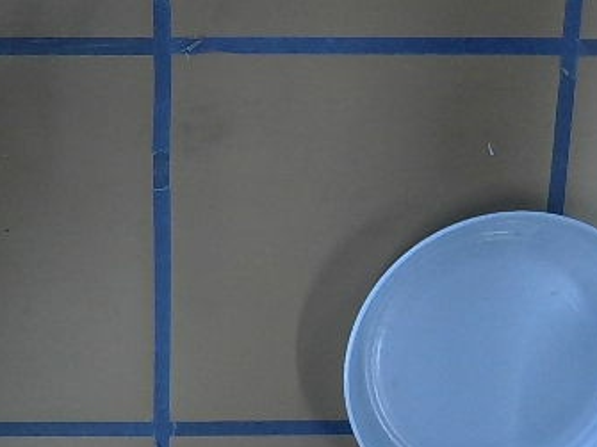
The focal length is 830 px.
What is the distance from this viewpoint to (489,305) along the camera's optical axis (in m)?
0.53

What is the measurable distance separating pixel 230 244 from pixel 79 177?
0.10 metres

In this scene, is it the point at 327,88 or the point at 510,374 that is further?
the point at 510,374

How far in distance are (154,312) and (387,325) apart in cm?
14.4

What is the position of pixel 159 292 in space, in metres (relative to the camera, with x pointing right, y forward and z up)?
(-0.085, 0.506, -0.043)

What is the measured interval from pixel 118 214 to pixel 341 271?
14.1cm

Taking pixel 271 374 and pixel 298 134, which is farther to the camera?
pixel 271 374

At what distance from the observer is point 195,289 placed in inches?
20.01

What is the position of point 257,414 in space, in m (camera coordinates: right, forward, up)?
(-0.026, 0.532, -0.121)

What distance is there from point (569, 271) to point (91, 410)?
0.31 meters

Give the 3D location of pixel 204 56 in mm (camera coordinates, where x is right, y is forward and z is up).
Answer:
(-55, 477, 97)

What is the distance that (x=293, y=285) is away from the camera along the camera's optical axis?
0.52 m

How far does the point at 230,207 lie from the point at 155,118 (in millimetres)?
70

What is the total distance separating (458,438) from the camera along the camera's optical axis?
546 mm

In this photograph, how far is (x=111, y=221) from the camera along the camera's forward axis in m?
0.49

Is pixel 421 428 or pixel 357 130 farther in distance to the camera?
pixel 421 428

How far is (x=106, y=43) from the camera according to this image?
46.7 cm

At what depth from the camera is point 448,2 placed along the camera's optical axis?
488 millimetres

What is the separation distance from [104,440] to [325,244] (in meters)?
0.19

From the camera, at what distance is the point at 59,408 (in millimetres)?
515

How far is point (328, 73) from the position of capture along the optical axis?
0.49m
